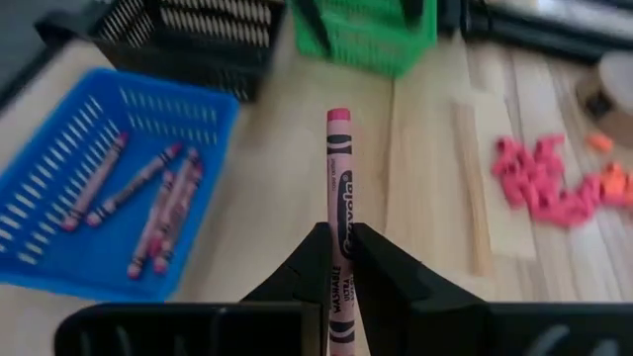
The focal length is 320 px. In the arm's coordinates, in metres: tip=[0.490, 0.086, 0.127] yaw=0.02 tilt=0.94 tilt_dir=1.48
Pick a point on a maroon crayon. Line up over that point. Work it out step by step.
Maroon crayon: pixel (340, 198)
Spot straight below the gripper: (301, 311)
Offset right in the picture ≈ -0.004 m
Offset up in the picture ≈ 0.008 m
Picture right, in the arm's axes = (cos(yaw), sin(yaw)) = (cos(0.02), sin(0.02)) = (1.000, 0.020)
Picture up, in the arm's axes = (-sin(yaw), cos(yaw)) = (-0.020, 1.000)
Move = offset right × picture right + offset up × picture up = -0.004 × (1.000, 0.020) + 0.008 × (-0.020, 1.000) = (-0.004, 0.008) m
New position = tip + move = (0.490, 0.086) + (-0.004, 0.008) = (0.486, 0.094) m
Distance to move = √((-0.004)² + 0.008²) = 0.009 m
Lined up already (within 0.02 m)? 0.009 < 0.02, so yes
